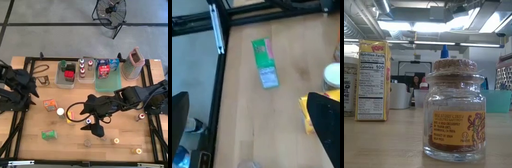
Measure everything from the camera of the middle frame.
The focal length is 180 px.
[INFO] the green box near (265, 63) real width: 39mm
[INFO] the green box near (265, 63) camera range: 374mm
